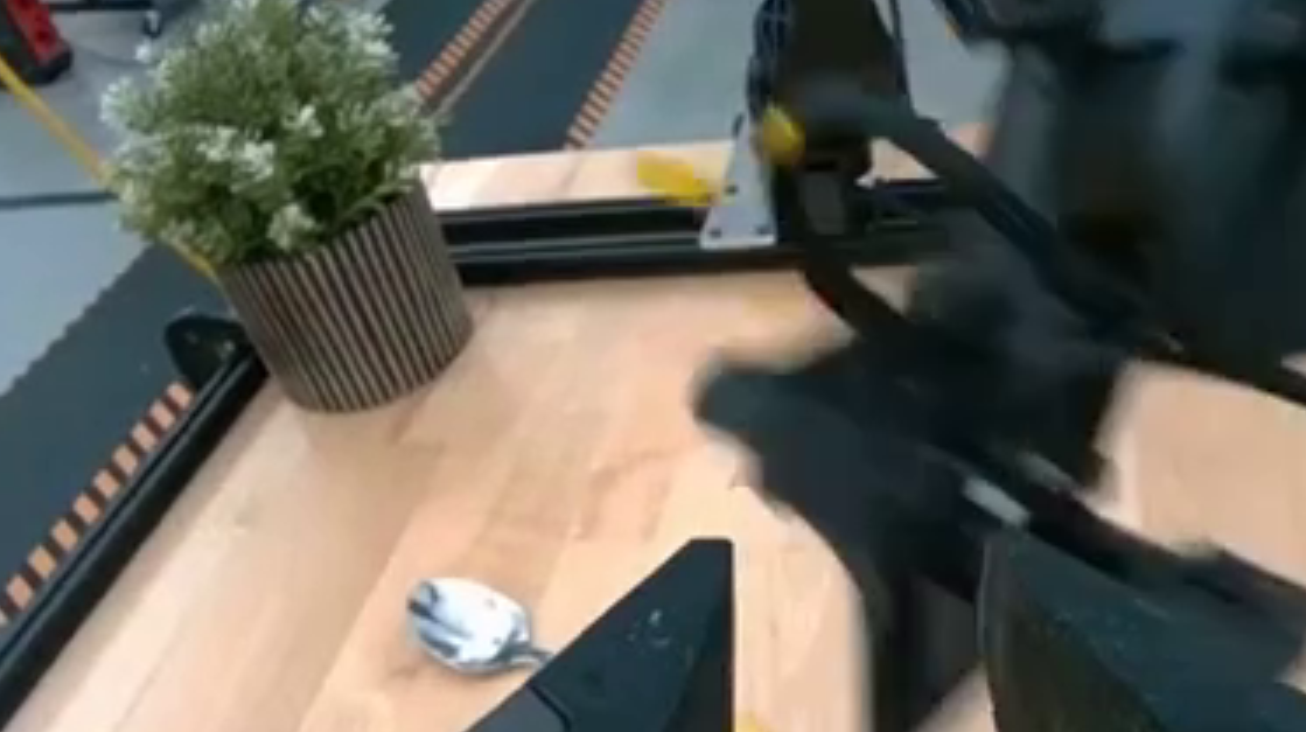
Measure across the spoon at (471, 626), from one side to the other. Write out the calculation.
Real span ~ 5.2 cm
Edge pixels: (414, 626), (526, 626)
Span in pixels = 526 - 414 = 112 px
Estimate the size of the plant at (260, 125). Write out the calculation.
Real span ~ 16.3 cm
Edge pixels: (120, 196), (393, 59)
Span in pixels = sqrt((393 - 120)**2 + (196 - 59)**2) = 305 px
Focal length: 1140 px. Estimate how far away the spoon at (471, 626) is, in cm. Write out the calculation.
Distance = focal length * real span / span in pixels = 1140 * 5.2 / 112 = 52.9 cm
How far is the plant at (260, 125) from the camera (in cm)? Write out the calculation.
Distance = focal length * real span / span in pixels = 1140 * 16.3 / 305 = 60.9 cm
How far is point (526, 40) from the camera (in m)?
3.225
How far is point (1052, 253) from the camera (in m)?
0.257
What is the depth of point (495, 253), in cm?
77.1
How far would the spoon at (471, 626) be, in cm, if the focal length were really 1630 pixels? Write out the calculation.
Distance = focal length * real span / span in pixels = 1630 * 5.2 / 112 = 75.7 cm
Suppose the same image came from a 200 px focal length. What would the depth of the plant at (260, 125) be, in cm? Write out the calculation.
Distance = focal length * real span / span in pixels = 200 * 16.3 / 305 = 10.7 cm
